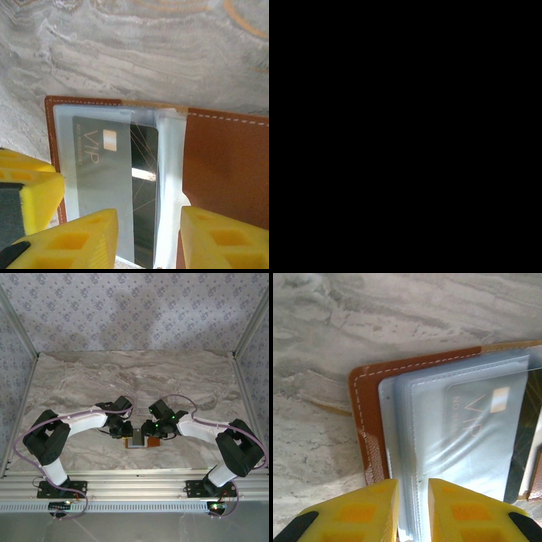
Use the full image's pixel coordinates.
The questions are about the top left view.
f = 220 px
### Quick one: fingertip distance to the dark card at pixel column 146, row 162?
0.027 metres.

